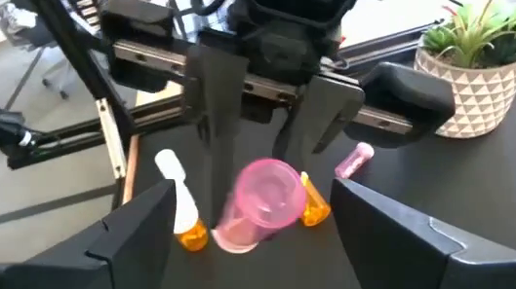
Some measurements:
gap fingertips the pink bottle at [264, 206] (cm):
1.3
